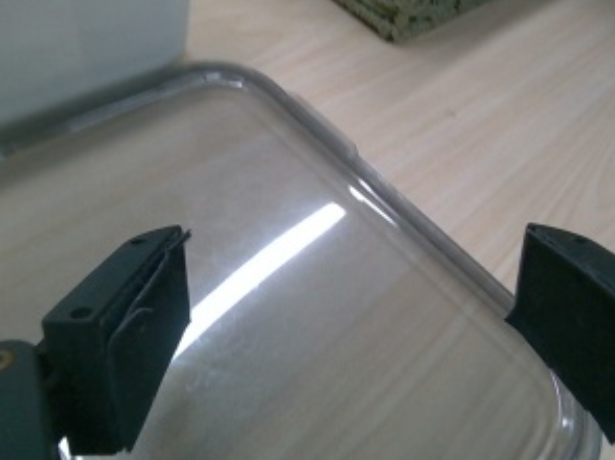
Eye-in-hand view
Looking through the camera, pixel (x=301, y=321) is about fourteen centimetres away.
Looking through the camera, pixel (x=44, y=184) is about fifteen centimetres away.
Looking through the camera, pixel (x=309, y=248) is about sixteen centimetres away.
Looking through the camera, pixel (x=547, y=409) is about fifteen centimetres away.
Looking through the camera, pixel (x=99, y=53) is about sixteen centimetres away.
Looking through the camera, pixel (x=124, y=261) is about eight centimetres away.
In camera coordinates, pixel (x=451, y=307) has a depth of sixteen centimetres.
